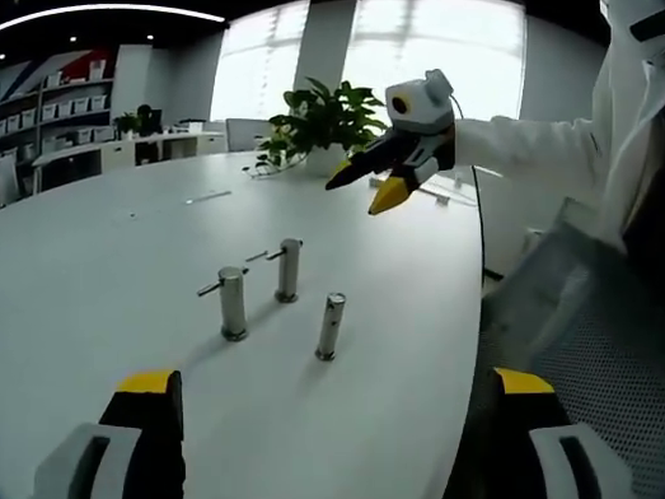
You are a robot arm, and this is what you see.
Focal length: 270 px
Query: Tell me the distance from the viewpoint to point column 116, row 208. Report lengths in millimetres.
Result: ~439 millimetres.
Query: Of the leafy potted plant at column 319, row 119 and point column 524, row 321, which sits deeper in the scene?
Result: The leafy potted plant at column 319, row 119.
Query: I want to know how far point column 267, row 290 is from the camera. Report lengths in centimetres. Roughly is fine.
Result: ~29 centimetres.
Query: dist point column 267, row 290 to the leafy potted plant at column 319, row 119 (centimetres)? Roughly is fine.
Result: ~73 centimetres.
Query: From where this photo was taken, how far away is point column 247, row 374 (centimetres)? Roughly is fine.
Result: ~19 centimetres.
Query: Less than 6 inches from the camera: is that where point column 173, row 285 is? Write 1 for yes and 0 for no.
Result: 0
